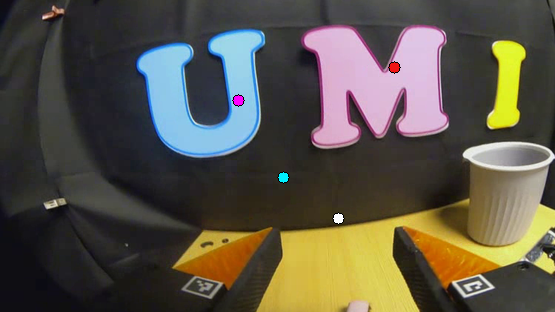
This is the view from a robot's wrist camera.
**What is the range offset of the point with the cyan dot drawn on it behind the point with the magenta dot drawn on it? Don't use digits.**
Two inches

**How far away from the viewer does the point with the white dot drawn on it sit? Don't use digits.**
Seventeen inches

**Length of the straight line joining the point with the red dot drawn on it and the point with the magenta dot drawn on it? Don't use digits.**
Ten inches

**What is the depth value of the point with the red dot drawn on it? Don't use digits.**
Twelve inches

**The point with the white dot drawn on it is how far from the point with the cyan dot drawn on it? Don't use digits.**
Six inches

